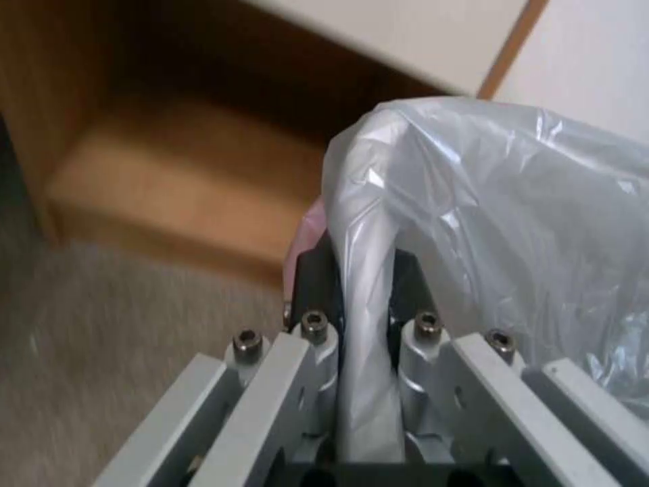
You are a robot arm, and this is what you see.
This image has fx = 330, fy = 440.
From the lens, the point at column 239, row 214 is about 16.6 in away.
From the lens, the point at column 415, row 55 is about 9.7 in away.
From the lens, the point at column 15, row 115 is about 11.6 in away.
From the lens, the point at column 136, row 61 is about 20.0 in away.
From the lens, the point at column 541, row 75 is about 23.1 in away.
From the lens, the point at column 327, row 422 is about 3.8 in away.
